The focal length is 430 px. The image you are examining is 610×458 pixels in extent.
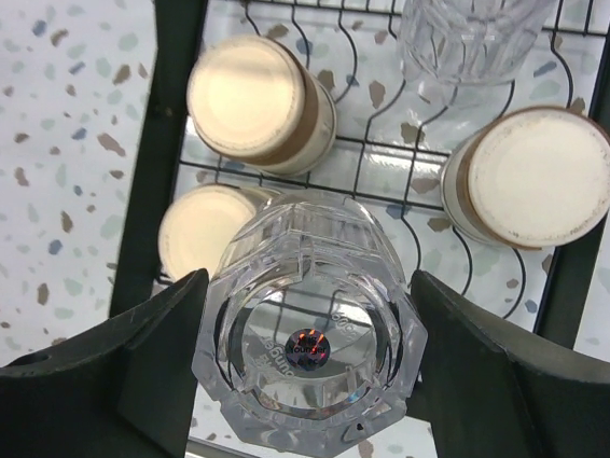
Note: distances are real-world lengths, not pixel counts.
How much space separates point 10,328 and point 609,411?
47.5 cm

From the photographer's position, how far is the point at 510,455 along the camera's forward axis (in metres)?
0.073

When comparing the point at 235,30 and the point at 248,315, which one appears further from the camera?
the point at 235,30

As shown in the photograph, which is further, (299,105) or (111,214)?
(111,214)

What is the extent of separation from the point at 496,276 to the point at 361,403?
225 millimetres

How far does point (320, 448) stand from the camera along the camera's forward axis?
0.115 m

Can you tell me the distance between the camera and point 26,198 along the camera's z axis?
39.0 cm

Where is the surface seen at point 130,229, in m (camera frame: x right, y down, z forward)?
(-0.118, 0.000, 0.290)

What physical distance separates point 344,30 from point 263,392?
0.286 meters

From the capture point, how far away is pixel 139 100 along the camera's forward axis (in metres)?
0.361

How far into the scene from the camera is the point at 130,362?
0.084 metres

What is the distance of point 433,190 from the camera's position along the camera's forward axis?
1.014ft

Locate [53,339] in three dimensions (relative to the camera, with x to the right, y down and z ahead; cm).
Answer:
(-23.0, 10.1, 38.8)

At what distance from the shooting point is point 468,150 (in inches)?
8.60

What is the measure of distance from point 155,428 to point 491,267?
0.266m

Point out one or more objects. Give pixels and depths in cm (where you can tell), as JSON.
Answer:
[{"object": "rack", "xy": [167, 127], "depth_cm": 30.3}, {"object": "clear cup", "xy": [312, 333]}]

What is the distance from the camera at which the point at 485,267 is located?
303 millimetres

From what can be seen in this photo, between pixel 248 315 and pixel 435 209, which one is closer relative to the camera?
pixel 248 315
